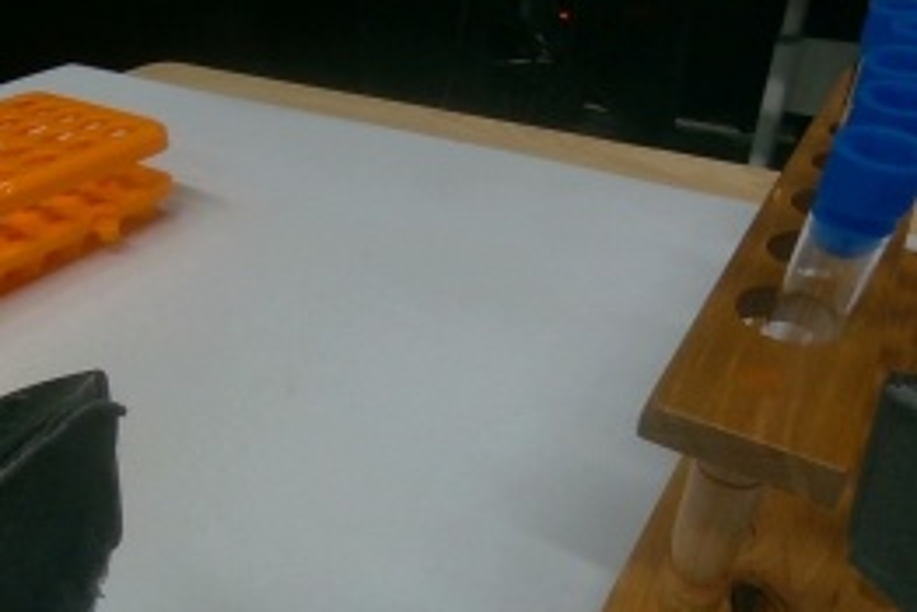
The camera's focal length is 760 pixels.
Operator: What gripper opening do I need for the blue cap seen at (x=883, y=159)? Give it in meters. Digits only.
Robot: 0.015
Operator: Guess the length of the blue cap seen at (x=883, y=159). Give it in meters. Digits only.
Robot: 0.023
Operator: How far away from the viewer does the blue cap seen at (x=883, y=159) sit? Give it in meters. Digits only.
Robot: 0.135
